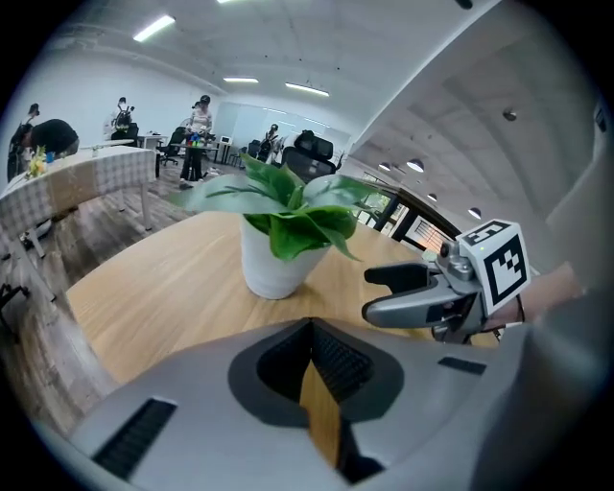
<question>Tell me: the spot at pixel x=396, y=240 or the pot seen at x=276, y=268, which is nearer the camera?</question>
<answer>The pot seen at x=276, y=268</answer>
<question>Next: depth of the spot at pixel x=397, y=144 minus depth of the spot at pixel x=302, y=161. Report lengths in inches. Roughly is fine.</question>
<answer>About 117 in</answer>
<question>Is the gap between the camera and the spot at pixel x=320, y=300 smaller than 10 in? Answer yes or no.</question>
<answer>Yes</answer>
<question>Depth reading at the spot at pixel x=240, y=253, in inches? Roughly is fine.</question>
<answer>About 9 in</answer>
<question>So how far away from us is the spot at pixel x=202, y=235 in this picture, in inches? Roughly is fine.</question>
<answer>About 9 in</answer>
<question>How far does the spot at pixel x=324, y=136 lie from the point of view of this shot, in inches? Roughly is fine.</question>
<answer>About 164 in</answer>
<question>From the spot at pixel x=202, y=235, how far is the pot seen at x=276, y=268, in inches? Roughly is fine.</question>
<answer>About 7 in</answer>
